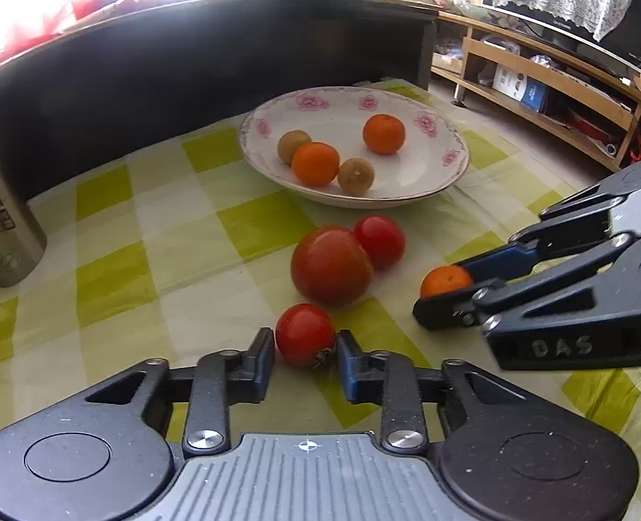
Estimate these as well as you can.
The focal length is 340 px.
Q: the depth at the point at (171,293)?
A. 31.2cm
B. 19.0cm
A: B
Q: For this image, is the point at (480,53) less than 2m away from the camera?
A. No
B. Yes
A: B
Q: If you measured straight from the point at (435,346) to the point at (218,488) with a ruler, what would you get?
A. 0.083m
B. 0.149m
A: B
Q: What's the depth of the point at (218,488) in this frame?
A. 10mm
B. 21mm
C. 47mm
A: C
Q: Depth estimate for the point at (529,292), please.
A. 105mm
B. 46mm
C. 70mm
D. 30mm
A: A
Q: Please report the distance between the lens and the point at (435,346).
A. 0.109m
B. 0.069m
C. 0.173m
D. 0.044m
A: C
